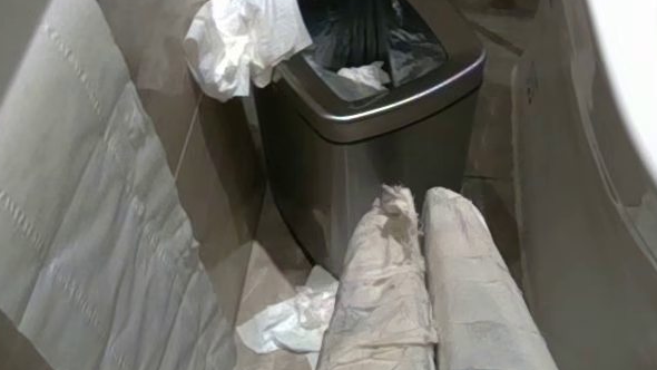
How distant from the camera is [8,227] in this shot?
20.6 cm

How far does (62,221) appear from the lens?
23.4cm

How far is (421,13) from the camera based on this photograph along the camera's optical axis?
69.2 centimetres

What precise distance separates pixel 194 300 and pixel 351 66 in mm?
524

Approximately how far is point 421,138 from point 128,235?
418mm

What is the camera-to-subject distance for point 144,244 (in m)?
0.296

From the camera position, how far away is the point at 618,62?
0.468 m

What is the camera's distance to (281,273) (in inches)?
34.35

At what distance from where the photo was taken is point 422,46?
27.89 inches

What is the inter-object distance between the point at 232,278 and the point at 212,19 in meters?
0.297

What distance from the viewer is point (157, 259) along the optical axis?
309mm

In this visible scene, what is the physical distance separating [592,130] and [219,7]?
35.3 cm

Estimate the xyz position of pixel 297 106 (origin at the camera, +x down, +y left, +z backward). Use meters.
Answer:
(-0.067, 0.026, -0.642)

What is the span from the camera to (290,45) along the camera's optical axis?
2.111 feet

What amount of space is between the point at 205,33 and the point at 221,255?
0.248 m

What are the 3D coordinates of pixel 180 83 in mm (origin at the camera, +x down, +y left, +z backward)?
(-83, 122, -617)

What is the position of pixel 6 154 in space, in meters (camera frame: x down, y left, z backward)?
(-0.008, 0.090, -0.207)

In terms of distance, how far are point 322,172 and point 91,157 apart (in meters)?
0.441
